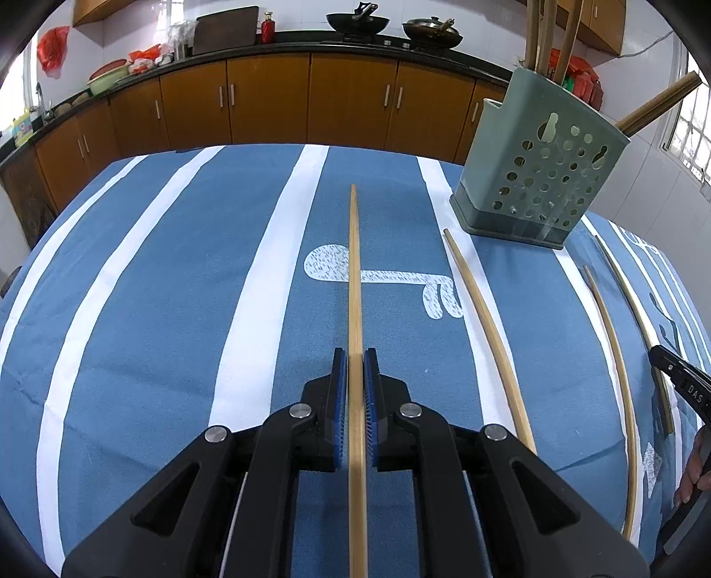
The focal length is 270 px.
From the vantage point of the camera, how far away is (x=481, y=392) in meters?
0.13

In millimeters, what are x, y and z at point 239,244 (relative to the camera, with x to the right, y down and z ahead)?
(-78, -30, 174)

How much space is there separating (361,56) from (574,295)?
1206 millimetres

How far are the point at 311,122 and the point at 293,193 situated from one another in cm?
112.3

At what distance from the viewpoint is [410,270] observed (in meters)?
0.18

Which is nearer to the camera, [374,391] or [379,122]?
[374,391]

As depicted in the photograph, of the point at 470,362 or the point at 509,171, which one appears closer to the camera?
the point at 470,362

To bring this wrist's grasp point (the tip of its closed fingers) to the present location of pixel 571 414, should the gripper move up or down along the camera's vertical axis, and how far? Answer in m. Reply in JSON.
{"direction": "down", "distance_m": 0.043}

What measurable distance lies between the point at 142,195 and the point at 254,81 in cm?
109.3

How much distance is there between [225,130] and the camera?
3.493ft

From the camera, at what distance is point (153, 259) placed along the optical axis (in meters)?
0.16

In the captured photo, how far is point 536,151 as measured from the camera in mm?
148

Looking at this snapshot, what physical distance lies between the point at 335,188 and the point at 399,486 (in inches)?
8.74

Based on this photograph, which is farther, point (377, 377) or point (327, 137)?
point (327, 137)

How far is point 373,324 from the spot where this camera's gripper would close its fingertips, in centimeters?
2.4

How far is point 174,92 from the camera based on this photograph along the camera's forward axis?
83.4cm

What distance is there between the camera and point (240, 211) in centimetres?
19.7

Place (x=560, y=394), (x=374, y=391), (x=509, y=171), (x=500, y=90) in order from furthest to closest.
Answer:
(x=500, y=90) → (x=509, y=171) → (x=560, y=394) → (x=374, y=391)

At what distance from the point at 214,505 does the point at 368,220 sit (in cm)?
19.7

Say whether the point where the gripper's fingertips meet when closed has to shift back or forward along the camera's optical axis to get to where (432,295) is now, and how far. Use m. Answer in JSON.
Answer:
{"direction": "forward", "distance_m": 0.034}

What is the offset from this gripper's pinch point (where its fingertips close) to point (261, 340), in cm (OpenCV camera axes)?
(-4.7, -0.8, 0.2)

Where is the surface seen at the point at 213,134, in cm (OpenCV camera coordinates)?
(-69.5, -75.6, 106.8)

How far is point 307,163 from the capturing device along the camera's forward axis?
0.841ft

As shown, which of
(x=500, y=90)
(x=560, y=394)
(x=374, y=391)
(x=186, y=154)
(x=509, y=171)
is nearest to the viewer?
(x=374, y=391)

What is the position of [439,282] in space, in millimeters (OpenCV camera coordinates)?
(55, -4, 172)

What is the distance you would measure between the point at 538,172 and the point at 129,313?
0.990ft

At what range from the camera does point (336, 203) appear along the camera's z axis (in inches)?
8.43
